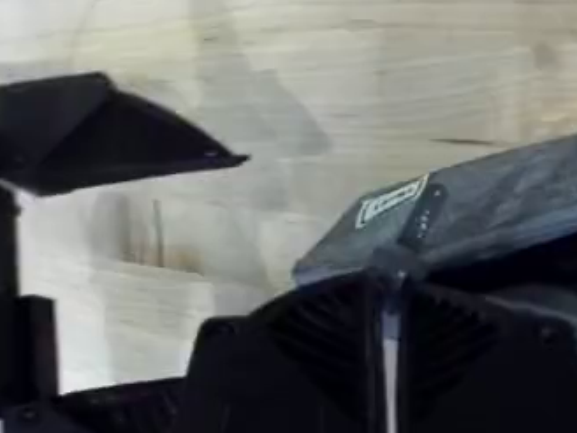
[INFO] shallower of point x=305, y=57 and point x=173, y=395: point x=173, y=395
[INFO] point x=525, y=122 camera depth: 294 mm
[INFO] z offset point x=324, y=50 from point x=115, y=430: 94 mm
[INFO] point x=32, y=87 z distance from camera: 296 mm
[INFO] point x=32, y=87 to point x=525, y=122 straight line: 220 mm
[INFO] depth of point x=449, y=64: 314 mm
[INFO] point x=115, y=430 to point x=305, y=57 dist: 215 mm
